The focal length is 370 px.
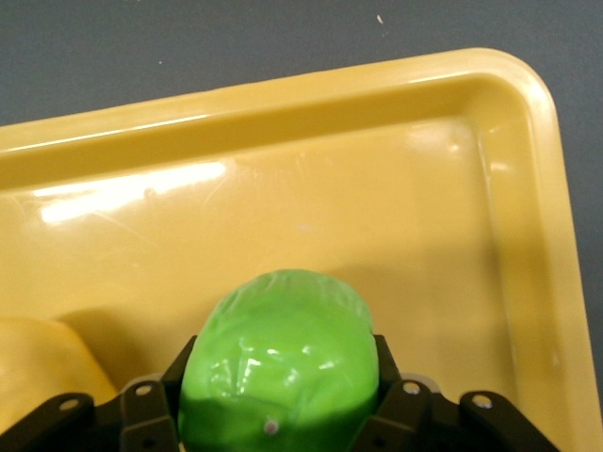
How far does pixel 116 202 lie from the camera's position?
200mm

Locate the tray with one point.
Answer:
(378,188)

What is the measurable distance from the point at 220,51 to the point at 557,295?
21.4 cm

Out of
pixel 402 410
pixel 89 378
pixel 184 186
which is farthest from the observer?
pixel 184 186

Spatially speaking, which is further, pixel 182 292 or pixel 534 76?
pixel 182 292

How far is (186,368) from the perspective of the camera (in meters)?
0.12

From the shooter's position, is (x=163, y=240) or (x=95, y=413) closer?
(x=95, y=413)

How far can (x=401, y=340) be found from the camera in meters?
0.20

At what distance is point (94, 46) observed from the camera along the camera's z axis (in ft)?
0.66

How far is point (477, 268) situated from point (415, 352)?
5.8 cm

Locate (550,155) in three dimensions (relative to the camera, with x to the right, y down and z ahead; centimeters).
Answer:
(11.6, -3.4, 17.0)

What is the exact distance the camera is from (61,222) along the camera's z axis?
0.20 m

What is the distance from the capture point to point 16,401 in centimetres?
14.2

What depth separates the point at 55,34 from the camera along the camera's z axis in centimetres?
20.0

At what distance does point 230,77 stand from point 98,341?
164 millimetres

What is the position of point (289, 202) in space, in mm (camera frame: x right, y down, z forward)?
(-8, -13, 200)

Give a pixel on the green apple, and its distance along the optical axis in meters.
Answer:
(279, 368), 0.116 meters

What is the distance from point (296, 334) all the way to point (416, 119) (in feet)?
0.45

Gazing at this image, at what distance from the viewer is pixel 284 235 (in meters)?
0.20
